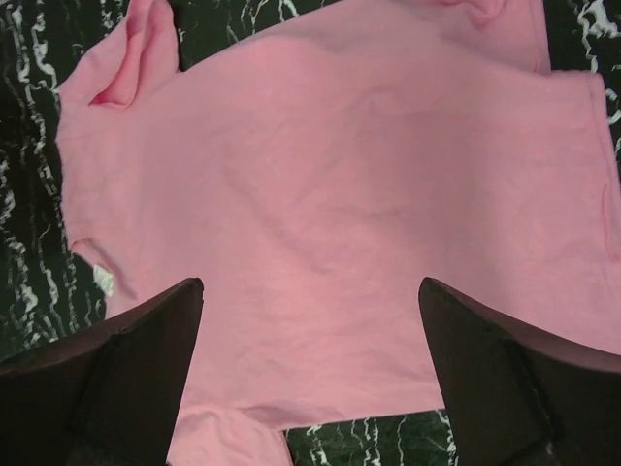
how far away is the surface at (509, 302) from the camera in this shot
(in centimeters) Roughly 37.3 cm.
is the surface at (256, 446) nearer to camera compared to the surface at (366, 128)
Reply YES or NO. NO.
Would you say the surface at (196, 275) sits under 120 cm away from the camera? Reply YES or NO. YES.
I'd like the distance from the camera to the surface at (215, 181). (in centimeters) Roughly 45.2 cm.
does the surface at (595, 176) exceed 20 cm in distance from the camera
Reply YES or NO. YES.
